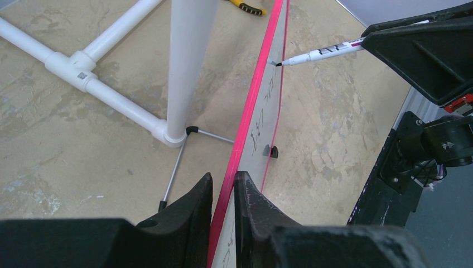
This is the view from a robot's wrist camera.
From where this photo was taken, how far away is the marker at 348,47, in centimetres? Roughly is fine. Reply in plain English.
I'd estimate 21 cm.
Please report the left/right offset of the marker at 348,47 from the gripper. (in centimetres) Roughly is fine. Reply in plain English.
Approximately 10 cm right.
